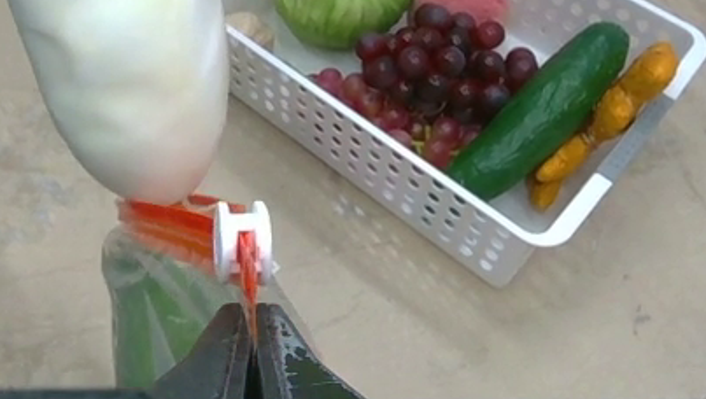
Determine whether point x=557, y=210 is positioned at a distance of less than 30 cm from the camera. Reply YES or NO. NO.
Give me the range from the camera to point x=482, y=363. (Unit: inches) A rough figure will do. Approximately 19 in.
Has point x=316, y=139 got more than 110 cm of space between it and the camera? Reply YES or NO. NO.
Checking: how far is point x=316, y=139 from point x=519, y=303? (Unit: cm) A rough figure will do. Approximately 16 cm.
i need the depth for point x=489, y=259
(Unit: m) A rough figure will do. Approximately 0.47 m.
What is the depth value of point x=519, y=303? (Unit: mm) Approximately 494 mm.
